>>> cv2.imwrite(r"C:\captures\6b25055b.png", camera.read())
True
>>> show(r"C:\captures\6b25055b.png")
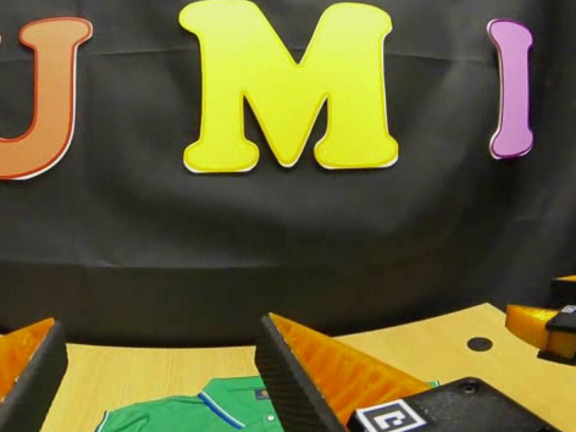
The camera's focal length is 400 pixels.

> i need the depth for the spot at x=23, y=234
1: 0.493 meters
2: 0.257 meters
1: 0.493 meters
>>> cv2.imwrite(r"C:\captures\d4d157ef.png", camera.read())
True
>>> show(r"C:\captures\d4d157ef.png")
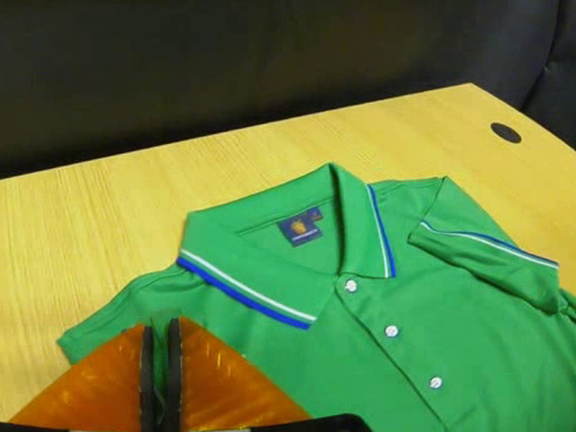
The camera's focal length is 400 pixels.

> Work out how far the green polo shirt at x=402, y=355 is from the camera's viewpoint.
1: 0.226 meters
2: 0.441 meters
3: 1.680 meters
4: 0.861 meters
1: 0.226 meters
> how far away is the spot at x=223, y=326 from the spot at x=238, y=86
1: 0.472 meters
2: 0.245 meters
2: 0.245 meters
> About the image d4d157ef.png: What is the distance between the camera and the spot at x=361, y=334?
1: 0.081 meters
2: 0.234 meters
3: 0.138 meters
2: 0.234 meters
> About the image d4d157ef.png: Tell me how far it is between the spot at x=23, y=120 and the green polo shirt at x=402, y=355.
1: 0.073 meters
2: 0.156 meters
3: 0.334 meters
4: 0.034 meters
3: 0.334 meters
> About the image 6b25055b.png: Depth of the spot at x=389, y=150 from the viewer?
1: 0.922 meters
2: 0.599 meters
2: 0.599 meters
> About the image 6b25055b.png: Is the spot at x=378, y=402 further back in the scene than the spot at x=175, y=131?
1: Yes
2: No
2: No
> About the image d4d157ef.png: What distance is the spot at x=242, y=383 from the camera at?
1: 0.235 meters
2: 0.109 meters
2: 0.109 meters
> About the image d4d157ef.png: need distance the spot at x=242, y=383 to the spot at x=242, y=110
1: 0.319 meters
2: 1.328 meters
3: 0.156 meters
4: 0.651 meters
1: 0.319 meters
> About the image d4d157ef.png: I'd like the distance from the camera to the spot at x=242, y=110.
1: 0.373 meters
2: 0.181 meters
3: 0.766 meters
1: 0.373 meters
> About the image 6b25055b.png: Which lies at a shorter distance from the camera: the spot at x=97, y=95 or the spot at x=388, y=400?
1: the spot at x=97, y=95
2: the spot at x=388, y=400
2: the spot at x=388, y=400
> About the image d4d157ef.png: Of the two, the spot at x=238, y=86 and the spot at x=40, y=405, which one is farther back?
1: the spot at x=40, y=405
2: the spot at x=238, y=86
2: the spot at x=238, y=86
